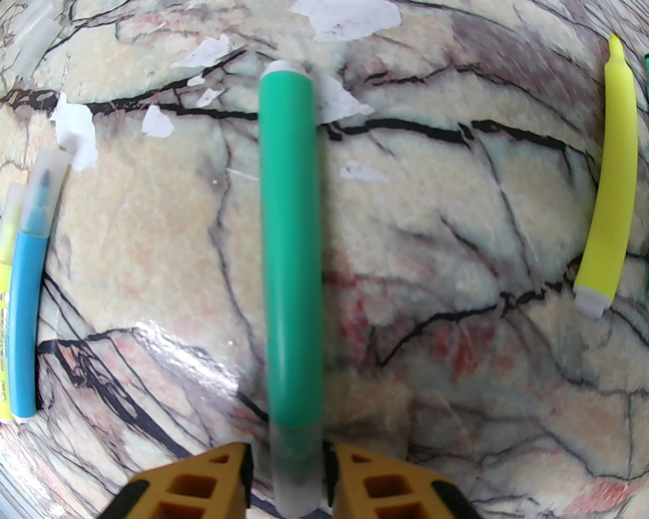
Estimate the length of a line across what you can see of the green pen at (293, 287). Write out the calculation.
Physical size ~ 1.4 cm
Opposite edges: (265, 289), (321, 287)
Size in pixels = sqrt((321 - 265)**2 + (289 - 287)**2) = 56 px
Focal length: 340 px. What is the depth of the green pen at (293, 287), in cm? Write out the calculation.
Distance = focal length * physical size / size in pixels = 340 * 1.4 / 56 = 8.5 cm
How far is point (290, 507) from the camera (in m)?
0.087
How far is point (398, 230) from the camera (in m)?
0.088
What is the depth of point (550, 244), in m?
0.079
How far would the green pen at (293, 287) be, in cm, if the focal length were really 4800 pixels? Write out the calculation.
Distance = focal length * physical size / size in pixels = 4800 * 1.4 / 56 = 120.0 cm
